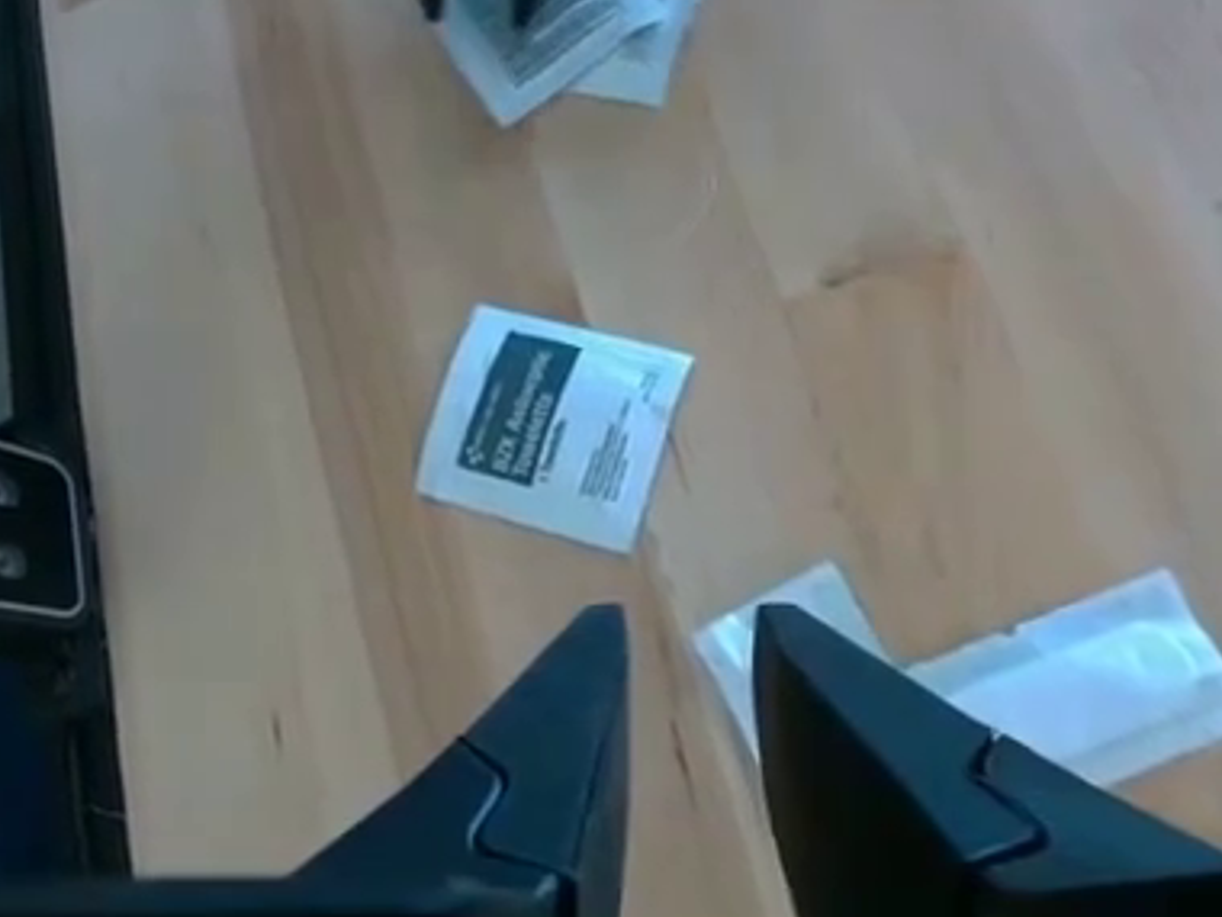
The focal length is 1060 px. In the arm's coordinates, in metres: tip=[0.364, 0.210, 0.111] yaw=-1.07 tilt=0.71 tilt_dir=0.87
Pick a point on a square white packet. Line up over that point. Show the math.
Square white packet: pixel (557, 397)
Spot straight below the gripper: (832, 733)
Gap right in the image ≈ -0.060 m
Gap up in the image ≈ 0.078 m
Image right, in the arm's axes = (cos(yaw), sin(yaw)) = (cos(-1.07), sin(-1.07)) = (0.480, -0.877)
Image up, in the arm's axes = (-sin(yaw), cos(yaw)) = (0.877, 0.480)
Move = gap right × image right + gap up × image up = -0.060 × (0.480, -0.877) + 0.078 × (0.877, 0.480) = (0.040, 0.090) m
New position = tip + move = (0.364, 0.210) + (0.040, 0.090) = (0.404, 0.300) m
Length of the move = √(0.040² + 0.090²) = 0.098 m
Lined up before the move (within 0.02 m)? 0.098 ≥ 0.02, so no
